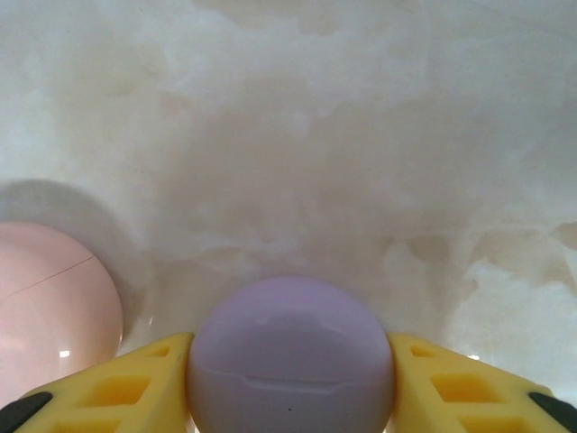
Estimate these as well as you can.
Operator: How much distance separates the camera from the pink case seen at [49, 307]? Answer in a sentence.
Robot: In camera coordinates, the pink case seen at [49, 307] has a depth of 7.8 cm.
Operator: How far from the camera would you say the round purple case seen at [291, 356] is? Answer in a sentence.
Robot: The camera is separated from the round purple case seen at [291, 356] by 7.4 cm.
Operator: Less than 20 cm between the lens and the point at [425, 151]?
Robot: yes
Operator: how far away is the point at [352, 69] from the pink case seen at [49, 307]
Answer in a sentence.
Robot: As the crow flies, the pink case seen at [49, 307] to the point at [352, 69] is 8.7 cm.
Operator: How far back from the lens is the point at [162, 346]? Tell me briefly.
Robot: The point at [162, 346] is at a depth of 8.3 cm.
